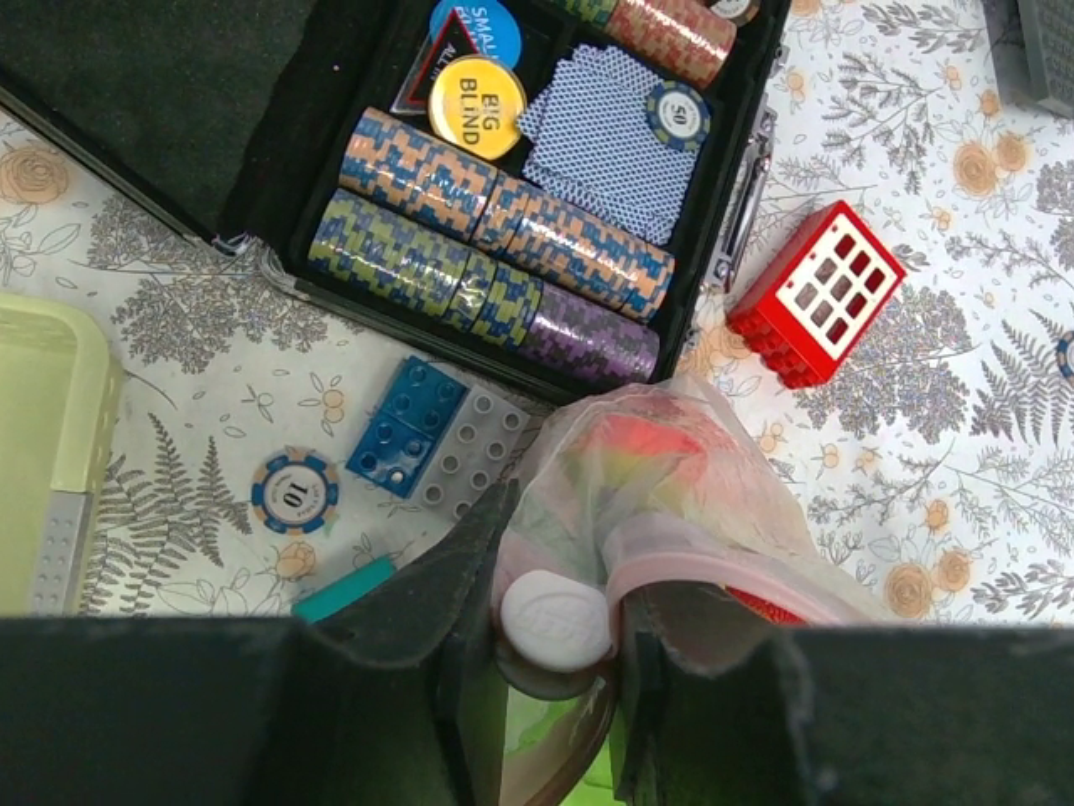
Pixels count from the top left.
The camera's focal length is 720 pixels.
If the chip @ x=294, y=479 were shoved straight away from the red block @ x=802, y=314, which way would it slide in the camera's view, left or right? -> Left
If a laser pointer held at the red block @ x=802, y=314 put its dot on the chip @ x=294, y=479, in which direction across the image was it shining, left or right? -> Left
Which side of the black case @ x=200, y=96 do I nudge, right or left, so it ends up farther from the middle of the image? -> Right
